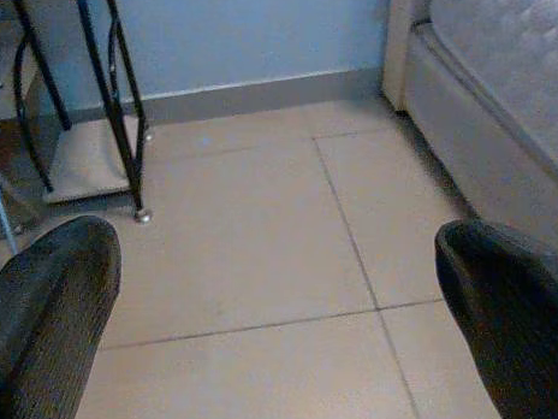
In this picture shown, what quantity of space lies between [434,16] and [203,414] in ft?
3.015

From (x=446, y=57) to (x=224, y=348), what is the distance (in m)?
0.749

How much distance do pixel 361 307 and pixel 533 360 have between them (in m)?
0.852

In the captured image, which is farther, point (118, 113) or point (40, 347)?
point (118, 113)

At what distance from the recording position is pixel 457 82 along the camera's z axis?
0.993 meters

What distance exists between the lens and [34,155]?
1049mm

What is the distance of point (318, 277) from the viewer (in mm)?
961

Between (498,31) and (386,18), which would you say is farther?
(386,18)

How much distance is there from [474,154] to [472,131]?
4.4 centimetres

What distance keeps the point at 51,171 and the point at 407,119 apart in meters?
0.936

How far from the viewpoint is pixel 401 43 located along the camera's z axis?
1.227m

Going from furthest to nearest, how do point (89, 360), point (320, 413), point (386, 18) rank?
point (386, 18) → point (320, 413) → point (89, 360)

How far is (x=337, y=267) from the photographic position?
3.190 feet

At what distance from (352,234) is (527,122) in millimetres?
390

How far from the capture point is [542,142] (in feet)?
2.470

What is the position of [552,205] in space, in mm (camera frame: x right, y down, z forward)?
(402, -7, 753)

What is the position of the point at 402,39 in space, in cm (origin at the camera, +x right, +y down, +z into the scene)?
(30.2, -41.9, 121.2)

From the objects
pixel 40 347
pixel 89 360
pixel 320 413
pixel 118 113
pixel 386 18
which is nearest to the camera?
pixel 40 347

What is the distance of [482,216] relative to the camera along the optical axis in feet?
3.170

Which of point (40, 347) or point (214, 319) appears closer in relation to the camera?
point (40, 347)

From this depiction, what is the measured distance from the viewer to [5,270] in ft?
0.239

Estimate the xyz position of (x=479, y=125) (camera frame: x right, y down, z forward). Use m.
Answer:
(0.368, -0.155, 0.926)

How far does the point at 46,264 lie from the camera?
0.242ft
